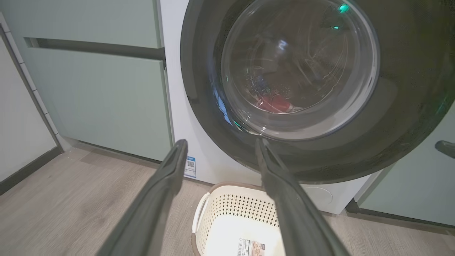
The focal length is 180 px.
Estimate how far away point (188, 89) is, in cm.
44.3
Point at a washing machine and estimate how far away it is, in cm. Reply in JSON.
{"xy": [316, 75], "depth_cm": 39.5}
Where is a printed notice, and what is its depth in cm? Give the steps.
Position in the image: (250, 246)
Edge pixels: (237, 247), (264, 247)
Size in pixels = 264 − 237 = 27 px
Physical size ≈ 8.0 cm
Depth = focal length × physical size / size in pixels = 180 × 8.0 / 27 = 53.3 cm
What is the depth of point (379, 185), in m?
0.493
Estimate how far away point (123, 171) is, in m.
0.773
